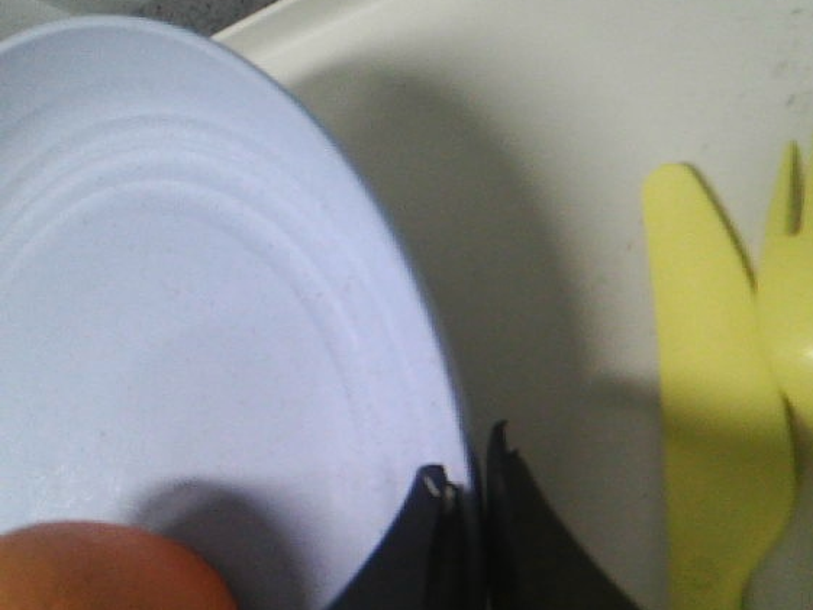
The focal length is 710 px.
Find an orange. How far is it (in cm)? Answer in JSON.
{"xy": [102, 606], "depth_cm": 13.4}
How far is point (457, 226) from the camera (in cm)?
17.7
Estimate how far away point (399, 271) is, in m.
0.126
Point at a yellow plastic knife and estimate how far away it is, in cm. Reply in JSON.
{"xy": [718, 426], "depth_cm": 12.6}
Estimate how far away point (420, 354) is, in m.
0.124
